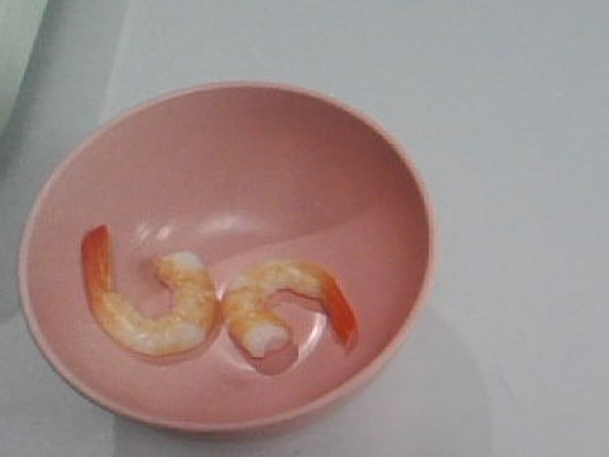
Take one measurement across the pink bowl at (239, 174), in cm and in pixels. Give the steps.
Actual span ≈ 13.2 cm
Edge pixels: (19, 259), (433, 259)
Span in pixels = 433 - 19 = 414 px
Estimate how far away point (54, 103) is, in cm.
38.0
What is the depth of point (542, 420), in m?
0.31
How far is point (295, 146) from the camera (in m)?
0.32
